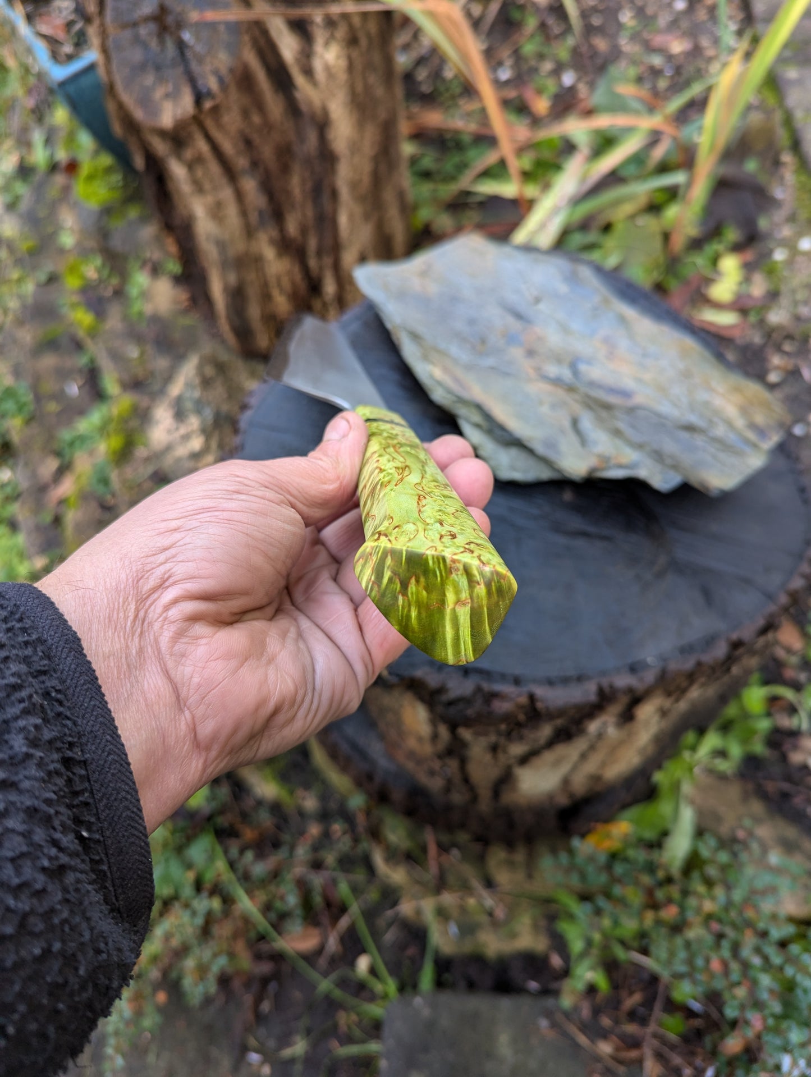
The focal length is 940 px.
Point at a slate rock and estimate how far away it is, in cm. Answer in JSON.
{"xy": [569, 370], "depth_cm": 56.5}
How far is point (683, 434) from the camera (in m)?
0.53
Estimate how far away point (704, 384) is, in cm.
56.3
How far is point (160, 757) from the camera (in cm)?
43.0
